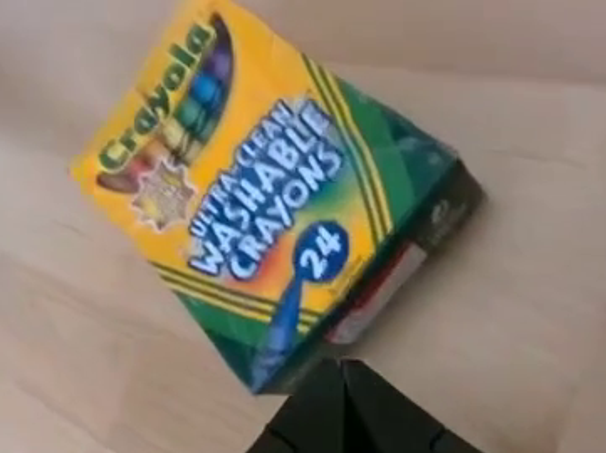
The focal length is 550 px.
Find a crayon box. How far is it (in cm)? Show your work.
Location: (286, 197)
Opposite edges: (166, 283), (349, 84)
Span in the image = sqrt((349 - 166)^2 + (283 - 84)^2) = 270 px
Actual span ≈ 6.9 cm
Distance = focal length * actual span / span in the image = 550 * 6.9 / 270 = 14.1 cm
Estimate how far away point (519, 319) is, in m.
0.129
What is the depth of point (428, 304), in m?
0.140
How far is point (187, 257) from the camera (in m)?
0.144
